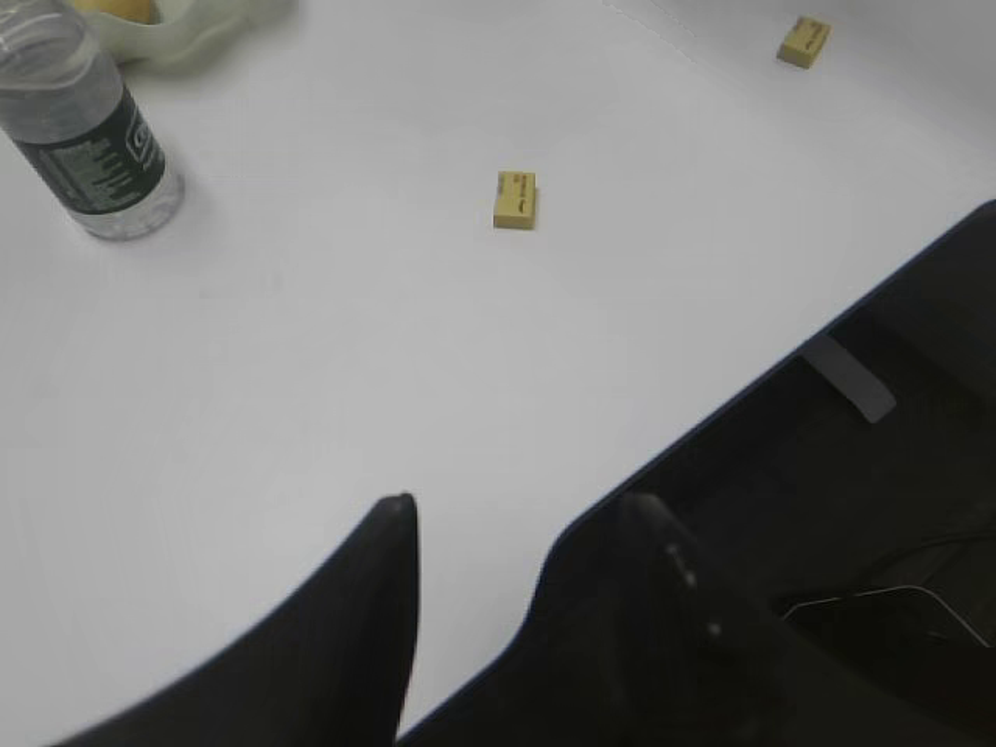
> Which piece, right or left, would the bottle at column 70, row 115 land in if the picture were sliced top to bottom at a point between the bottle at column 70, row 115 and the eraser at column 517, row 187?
left
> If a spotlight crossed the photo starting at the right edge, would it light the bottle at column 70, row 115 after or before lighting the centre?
after
